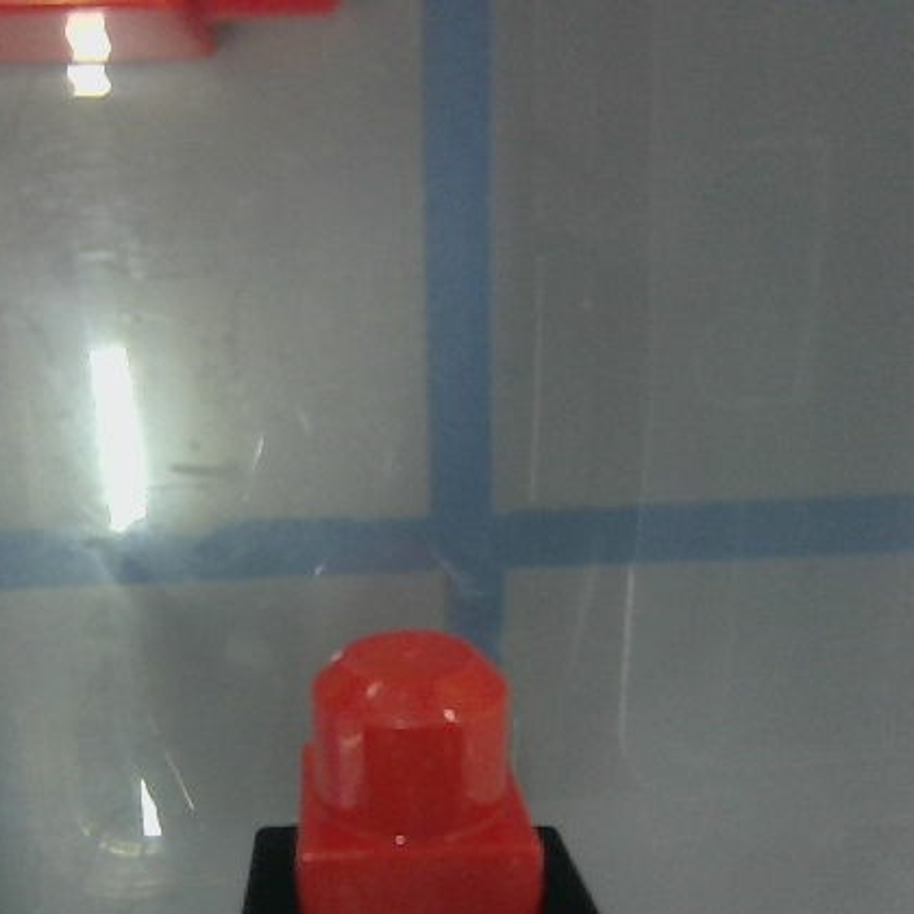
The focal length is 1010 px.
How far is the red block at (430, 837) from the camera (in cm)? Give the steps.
Real span ≈ 3.1 cm
Opposite edges: (301, 837), (536, 837)
Span in the image = 536 − 301 = 235 px
Distance from the camera = focal length × real span ÷ span in the image = 1010 × 3.1 ÷ 235 = 13.3 cm
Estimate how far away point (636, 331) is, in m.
0.164
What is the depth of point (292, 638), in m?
0.177
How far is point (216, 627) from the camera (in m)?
0.177
